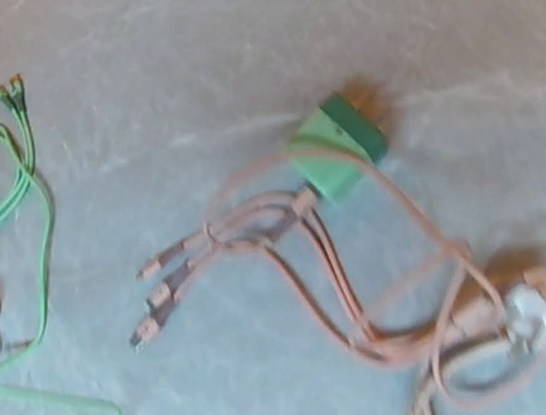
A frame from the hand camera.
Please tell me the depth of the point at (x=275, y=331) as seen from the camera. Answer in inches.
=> 11.6
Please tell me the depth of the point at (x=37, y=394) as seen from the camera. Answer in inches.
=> 13.1
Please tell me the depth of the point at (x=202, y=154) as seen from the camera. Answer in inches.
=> 13.1
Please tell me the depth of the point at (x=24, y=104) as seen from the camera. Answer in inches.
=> 15.6
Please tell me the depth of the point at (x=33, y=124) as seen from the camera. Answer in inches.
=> 15.3
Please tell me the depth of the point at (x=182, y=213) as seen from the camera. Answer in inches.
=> 12.9
